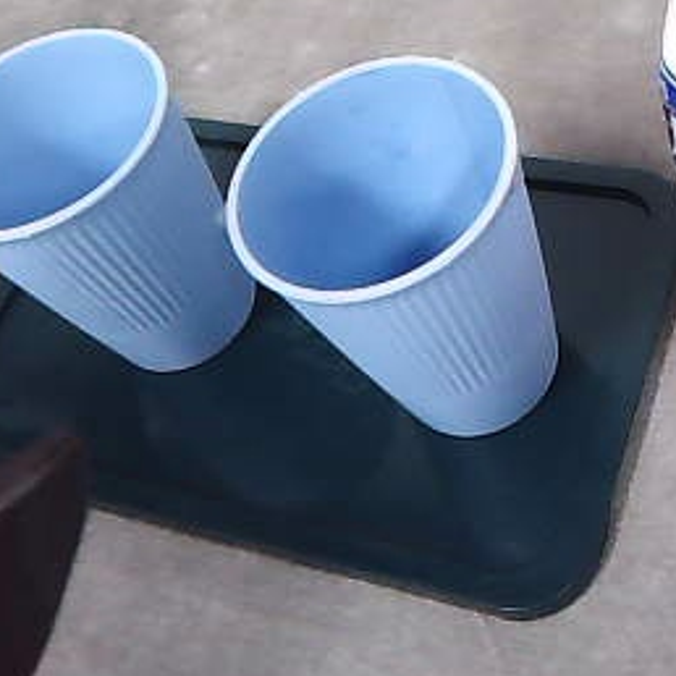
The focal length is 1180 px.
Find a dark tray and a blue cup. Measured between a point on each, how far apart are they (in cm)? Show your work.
Dark tray: pixel (273, 449), depth ≈ 39.9 cm
Blue cup: pixel (58, 161), depth ≈ 40.9 cm
Difference in the image plane ≈ 12.4 cm
Depth difference = 40.9 - 39.9 = 1.0 cm
Straight-line distance = √(difference in the image plane² + depth difference²) = √(12.4² + 1.0²) = 12.4 cm
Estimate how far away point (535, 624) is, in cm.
34.8
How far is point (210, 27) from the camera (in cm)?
54.1
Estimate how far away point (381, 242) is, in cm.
38.8
